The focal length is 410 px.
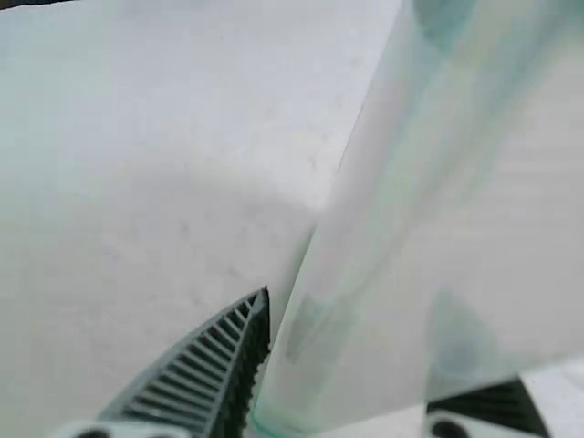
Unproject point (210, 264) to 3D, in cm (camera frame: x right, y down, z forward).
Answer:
(-3.7, 2.6, 21.2)

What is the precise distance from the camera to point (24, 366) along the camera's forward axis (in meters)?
0.19

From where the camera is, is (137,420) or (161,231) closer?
(137,420)

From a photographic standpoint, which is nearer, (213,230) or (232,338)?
(232,338)

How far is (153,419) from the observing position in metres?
0.08

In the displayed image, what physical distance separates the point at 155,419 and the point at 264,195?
15.7 cm

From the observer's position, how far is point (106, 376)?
189 millimetres

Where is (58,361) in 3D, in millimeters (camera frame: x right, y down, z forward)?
(-103, 68, 191)

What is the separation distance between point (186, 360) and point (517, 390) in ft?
0.23

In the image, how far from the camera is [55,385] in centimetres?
18.7

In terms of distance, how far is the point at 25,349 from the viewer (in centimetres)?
19.3

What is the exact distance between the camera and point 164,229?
0.721 ft

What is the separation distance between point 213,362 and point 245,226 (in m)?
0.13

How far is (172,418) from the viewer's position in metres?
0.08

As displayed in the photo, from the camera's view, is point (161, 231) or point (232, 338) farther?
point (161, 231)

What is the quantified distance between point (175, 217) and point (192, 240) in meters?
0.02

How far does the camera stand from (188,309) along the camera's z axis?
0.20m
